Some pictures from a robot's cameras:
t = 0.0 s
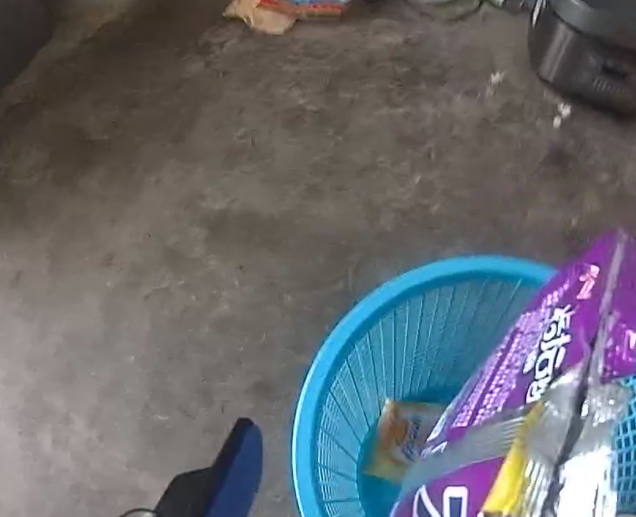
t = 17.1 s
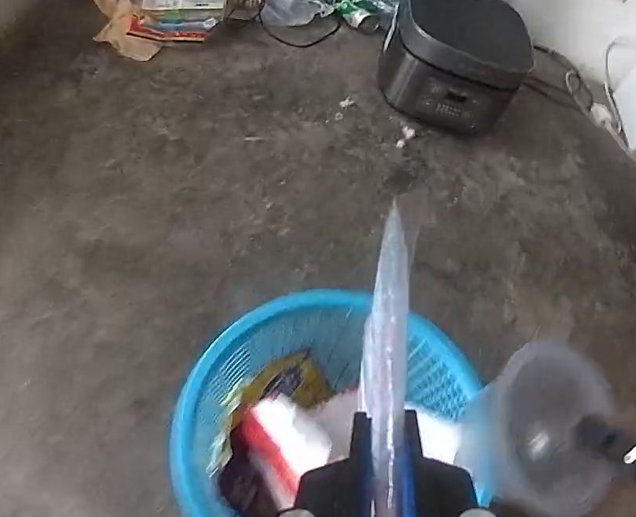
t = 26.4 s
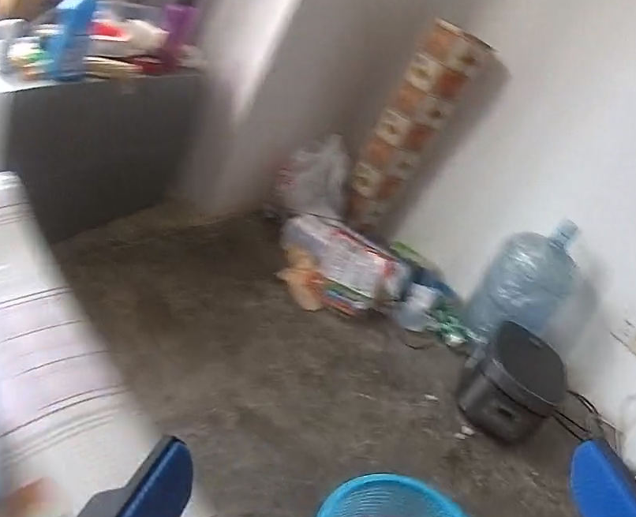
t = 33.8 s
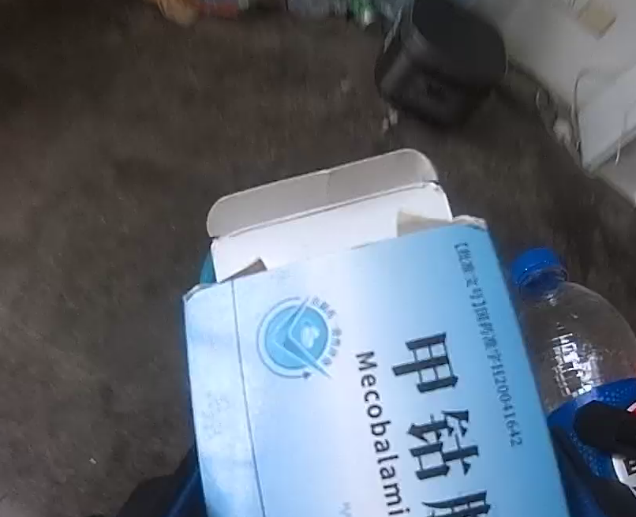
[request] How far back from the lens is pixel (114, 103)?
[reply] Looking through the camera, pixel (114, 103) is about 78 centimeters away.
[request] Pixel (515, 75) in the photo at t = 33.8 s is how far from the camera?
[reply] From where the picture was taken, pixel (515, 75) in the photo at t = 33.8 s is about 127 centimeters away.
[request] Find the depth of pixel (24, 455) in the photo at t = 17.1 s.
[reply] The depth of pixel (24, 455) in the photo at t = 17.1 s is 46 centimeters.
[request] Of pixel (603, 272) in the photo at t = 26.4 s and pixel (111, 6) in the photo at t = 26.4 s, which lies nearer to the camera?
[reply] Between pixel (603, 272) in the photo at t = 26.4 s and pixel (111, 6) in the photo at t = 26.4 s, the lens is nearest to pixel (111, 6) in the photo at t = 26.4 s.
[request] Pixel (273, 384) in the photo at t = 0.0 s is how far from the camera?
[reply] The distance from the camera to pixel (273, 384) in the photo at t = 0.0 s is 49 centimeters.
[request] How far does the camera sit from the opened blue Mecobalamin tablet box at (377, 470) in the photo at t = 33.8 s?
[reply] The picture puts the opened blue Mecobalamin tablet box at (377, 470) in the photo at t = 33.8 s at a depth of 9 centimeters.
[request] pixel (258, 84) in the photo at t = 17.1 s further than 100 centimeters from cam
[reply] No
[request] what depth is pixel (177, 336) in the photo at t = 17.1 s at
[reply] Pixel (177, 336) in the photo at t = 17.1 s lies at roughly 58 centimeters from the camera.
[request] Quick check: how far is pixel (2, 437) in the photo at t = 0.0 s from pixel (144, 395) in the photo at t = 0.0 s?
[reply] distance from pixel (2, 437) in the photo at t = 0.0 s to pixel (144, 395) in the photo at t = 0.0 s is roughly 21 centimeters
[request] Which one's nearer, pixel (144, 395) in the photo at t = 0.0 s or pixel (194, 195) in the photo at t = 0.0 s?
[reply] Of pixel (144, 395) in the photo at t = 0.0 s and pixel (194, 195) in the photo at t = 0.0 s, the lower depth value goes to pixel (144, 395) in the photo at t = 0.0 s.
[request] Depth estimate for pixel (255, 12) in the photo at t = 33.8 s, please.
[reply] The estimated depth of pixel (255, 12) in the photo at t = 33.8 s from the camera is 101 centimeters.
